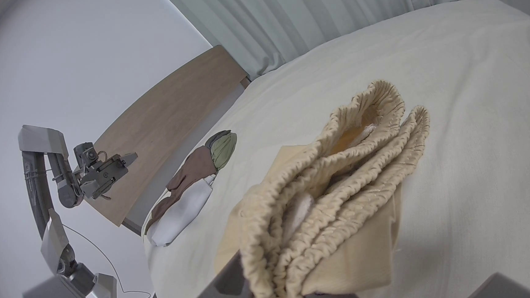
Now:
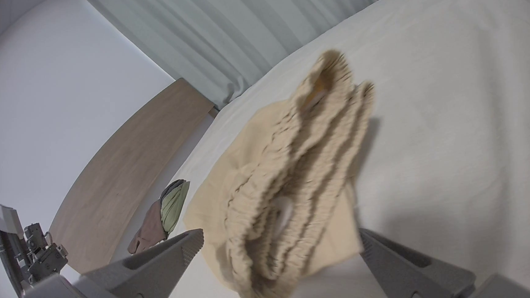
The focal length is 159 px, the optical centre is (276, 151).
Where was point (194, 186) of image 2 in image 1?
[244, 135]
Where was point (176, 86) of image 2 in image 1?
[213, 51]
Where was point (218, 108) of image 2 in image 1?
[250, 78]
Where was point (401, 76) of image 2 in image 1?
[413, 79]
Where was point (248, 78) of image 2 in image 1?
[284, 55]
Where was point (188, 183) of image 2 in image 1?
[234, 134]
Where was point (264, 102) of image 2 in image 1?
[310, 78]
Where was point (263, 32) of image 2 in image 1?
[306, 16]
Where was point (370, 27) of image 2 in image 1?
[402, 38]
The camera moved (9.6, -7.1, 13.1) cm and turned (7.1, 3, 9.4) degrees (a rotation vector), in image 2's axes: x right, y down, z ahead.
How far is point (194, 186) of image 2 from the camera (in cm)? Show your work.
Match in image 1: (244, 135)
Lens distortion: too large to triangulate
Estimated depth ≈ 44.2 cm
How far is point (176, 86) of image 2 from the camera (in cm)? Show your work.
Match in image 1: (213, 51)
Lens distortion: too large to triangulate
Estimated depth ≈ 110.5 cm
